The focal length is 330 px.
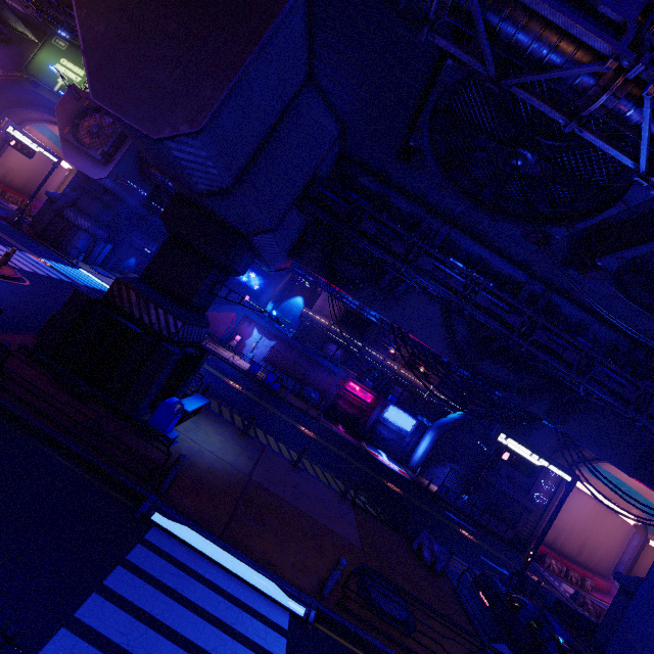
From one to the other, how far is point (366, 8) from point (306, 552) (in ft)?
47.7

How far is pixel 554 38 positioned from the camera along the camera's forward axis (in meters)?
4.04

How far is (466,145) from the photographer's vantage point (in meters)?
8.73

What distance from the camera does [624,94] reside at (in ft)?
13.4

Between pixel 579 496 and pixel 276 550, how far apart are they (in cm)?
3567

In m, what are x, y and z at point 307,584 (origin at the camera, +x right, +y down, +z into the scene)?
(-0.53, 6.80, 8.65)

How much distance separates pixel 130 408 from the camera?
35.3 feet

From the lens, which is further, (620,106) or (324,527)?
(324,527)

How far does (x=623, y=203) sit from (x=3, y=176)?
5999 cm

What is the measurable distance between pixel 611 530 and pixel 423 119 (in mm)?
44660

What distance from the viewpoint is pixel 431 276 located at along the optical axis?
40.7 ft

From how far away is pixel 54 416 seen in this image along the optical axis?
8.85 metres

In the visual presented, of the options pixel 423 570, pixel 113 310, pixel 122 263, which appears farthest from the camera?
pixel 122 263

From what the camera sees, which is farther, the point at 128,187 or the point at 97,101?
the point at 128,187

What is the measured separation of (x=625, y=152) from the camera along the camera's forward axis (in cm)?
464

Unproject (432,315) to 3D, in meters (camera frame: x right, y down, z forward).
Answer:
(5.10, -0.57, 15.77)

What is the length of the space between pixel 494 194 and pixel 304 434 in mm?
18525

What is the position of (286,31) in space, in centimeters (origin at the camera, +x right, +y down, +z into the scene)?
(-102, -747, 826)

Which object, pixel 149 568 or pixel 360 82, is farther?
pixel 360 82

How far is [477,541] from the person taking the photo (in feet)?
78.3

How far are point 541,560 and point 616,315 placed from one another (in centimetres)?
2826

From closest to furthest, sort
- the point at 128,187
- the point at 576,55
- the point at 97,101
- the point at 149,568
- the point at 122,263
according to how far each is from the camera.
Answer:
the point at 576,55 < the point at 149,568 < the point at 97,101 < the point at 128,187 < the point at 122,263

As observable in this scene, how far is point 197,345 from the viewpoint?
1400 cm
